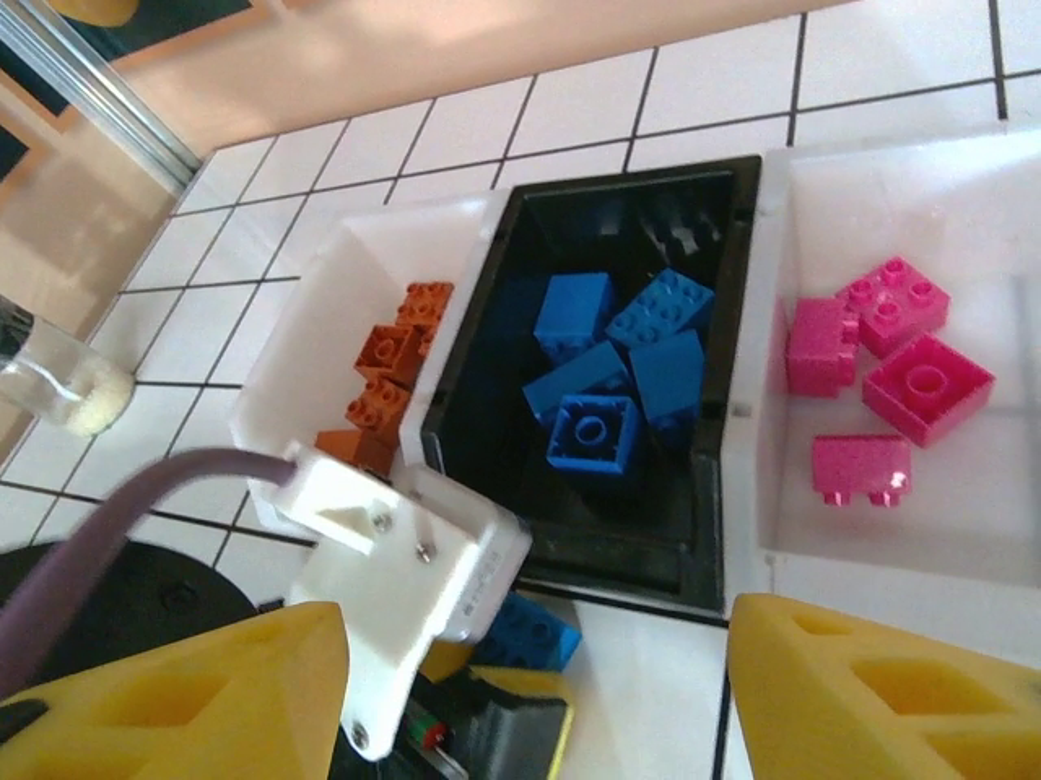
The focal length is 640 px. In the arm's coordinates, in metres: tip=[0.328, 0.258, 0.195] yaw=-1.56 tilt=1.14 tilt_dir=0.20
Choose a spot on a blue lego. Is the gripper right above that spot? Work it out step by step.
Blue lego: pixel (674, 304)
Spot straight below the gripper: (736, 769)
Error right in the picture ≈ 0.015 m, after correcting for the viewing angle (in raw pixels, the point is left of the landing spot)
Error up in the picture ≈ 0.197 m
Picture right, in the arm's axes = (cos(yaw), sin(yaw)) = (cos(-1.56), sin(-1.56)) = (0.011, -1.000)
Picture up, in the arm's axes = (-sin(yaw), cos(yaw)) = (1.000, 0.011)
Move = error right * picture right + error up * picture up = 0.015 * (0.011, -1.000) + 0.197 * (1.000, 0.011) = (0.197, -0.013) m
New position = tip + move = (0.328, 0.258) + (0.197, -0.013) = (0.525, 0.245) m
Length of the move = sqrt(0.197^2 + (-0.013)^2) = 0.197 m
Lined up (within 0.02 m)? 0.197 >= 0.02, so no
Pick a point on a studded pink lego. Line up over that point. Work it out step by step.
Studded pink lego: pixel (927, 389)
Spot straight below the gripper: (736, 769)
Error right in the picture ≈ 0.102 m
Error up in the picture ≈ 0.122 m
Picture right, in the arm's axes = (cos(yaw), sin(yaw)) = (cos(-1.56), sin(-1.56)) = (0.011, -1.000)
Picture up, in the arm's axes = (-sin(yaw), cos(yaw)) = (1.000, 0.011)
Move = error right * picture right + error up * picture up = 0.102 * (0.011, -1.000) + 0.122 * (1.000, 0.011) = (0.123, -0.101) m
New position = tip + move = (0.328, 0.258) + (0.123, -0.101) = (0.451, 0.157) m
Length of the move = sqrt(0.123^2 + (-0.101)^2) = 0.159 m
Lined up before the move (within 0.02 m)? 0.159 >= 0.02, so no
